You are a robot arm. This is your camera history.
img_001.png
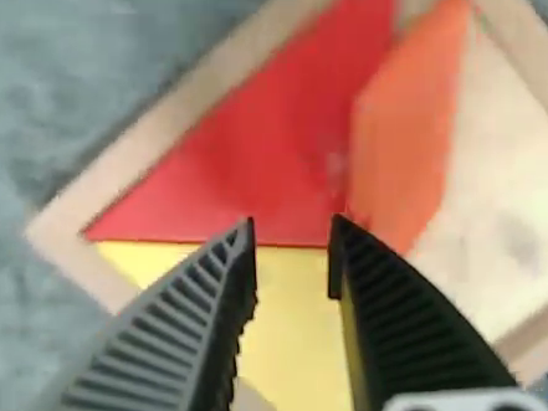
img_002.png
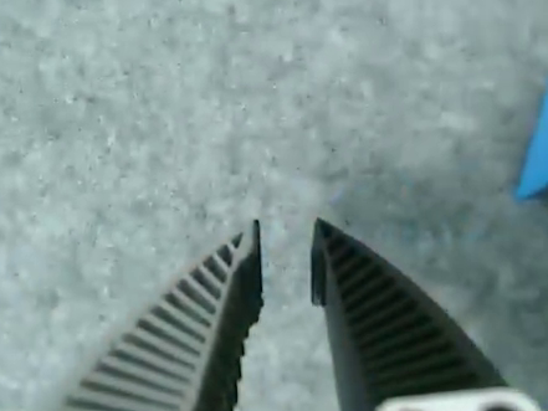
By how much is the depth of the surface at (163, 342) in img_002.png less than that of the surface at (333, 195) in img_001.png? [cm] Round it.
4 cm.
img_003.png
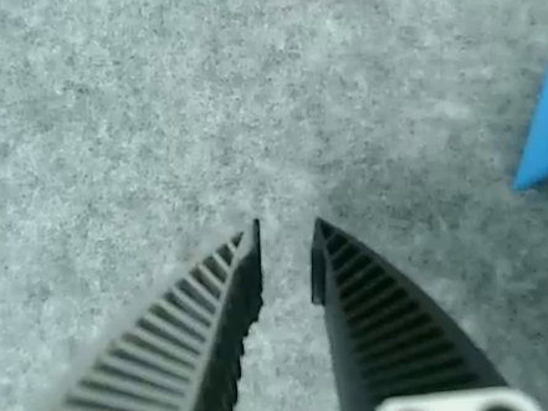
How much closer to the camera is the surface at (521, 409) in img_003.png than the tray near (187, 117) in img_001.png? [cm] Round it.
5 cm.
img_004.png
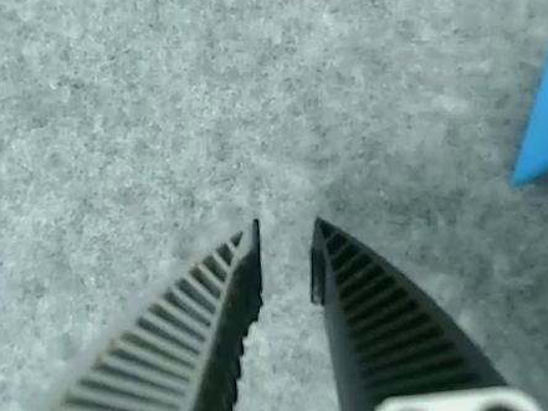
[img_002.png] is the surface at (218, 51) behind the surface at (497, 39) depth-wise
Yes.
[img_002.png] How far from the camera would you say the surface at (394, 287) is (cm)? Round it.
10 cm.
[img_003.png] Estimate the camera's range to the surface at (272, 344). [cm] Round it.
14 cm.
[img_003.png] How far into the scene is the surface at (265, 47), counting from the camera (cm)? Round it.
14 cm.
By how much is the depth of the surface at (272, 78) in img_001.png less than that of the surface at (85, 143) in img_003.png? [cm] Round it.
4 cm.
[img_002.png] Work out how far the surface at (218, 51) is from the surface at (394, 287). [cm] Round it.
8 cm.
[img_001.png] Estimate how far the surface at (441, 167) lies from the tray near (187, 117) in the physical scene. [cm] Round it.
6 cm.
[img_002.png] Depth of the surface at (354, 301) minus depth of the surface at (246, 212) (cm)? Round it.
-4 cm.
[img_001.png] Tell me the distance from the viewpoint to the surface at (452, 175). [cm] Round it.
13 cm.
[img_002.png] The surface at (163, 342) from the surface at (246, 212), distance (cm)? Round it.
6 cm.
